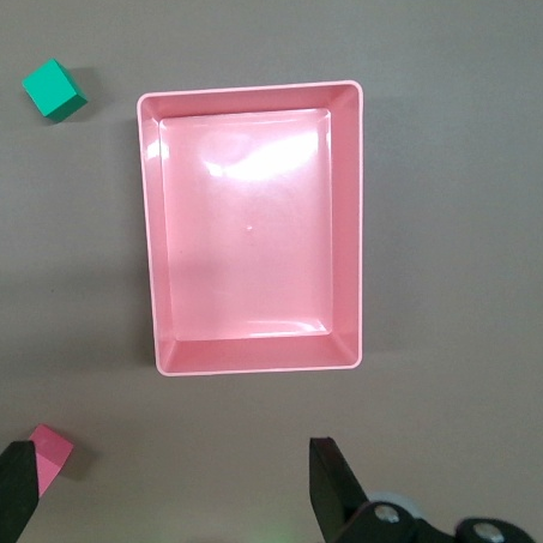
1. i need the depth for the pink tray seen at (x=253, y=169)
Approximately 60.1 cm.
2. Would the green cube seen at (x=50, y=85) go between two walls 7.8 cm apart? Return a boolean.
true
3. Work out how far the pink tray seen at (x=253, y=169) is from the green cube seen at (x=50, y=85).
Close to 26.6 cm.
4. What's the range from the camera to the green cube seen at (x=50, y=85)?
It's 54.5 cm away.
